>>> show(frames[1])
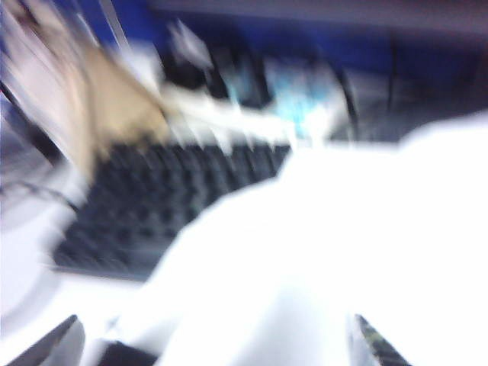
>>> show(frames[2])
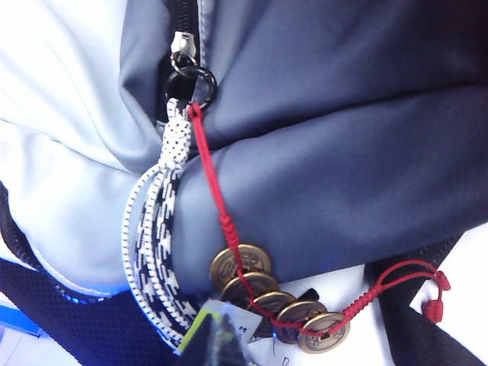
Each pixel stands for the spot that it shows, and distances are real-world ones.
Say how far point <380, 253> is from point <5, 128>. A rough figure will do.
approximately 195 millimetres
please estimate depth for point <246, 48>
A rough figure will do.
approximately 146 millimetres
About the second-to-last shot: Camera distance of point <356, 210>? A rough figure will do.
approximately 186 millimetres
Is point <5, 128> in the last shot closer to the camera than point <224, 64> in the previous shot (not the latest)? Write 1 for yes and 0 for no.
1
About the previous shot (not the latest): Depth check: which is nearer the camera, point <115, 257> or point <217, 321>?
point <217, 321>
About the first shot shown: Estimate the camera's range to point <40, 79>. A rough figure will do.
approximately 329 millimetres
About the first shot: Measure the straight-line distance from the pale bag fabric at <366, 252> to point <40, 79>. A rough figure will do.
approximately 328 millimetres
